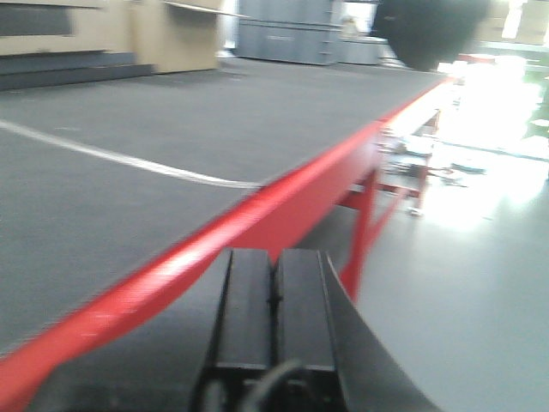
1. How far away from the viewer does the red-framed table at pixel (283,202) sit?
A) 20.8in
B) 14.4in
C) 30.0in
A) 20.8in
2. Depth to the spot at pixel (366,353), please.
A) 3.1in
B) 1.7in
A) 3.1in
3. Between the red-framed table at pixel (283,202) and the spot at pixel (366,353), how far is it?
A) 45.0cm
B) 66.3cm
A) 45.0cm
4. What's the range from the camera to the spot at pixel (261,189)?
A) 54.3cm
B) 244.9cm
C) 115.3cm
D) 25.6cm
A) 54.3cm
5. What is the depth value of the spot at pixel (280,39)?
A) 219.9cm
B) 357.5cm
A) 219.9cm
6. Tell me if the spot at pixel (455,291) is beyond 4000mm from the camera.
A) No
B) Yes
A) No
